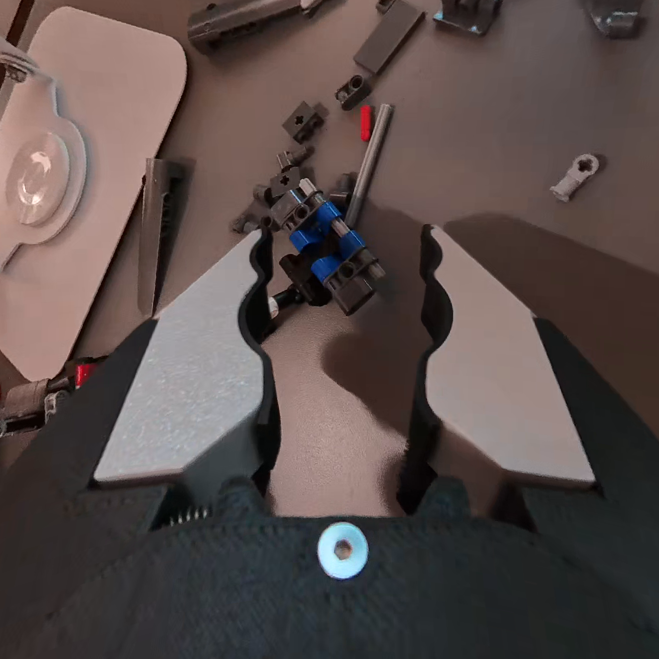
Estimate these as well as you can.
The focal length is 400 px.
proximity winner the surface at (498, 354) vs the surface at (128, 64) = surface at (498, 354)
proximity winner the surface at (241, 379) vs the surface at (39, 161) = surface at (241, 379)
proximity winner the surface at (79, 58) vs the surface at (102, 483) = surface at (102, 483)
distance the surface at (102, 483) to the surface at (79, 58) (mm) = 308
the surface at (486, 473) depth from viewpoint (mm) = 66
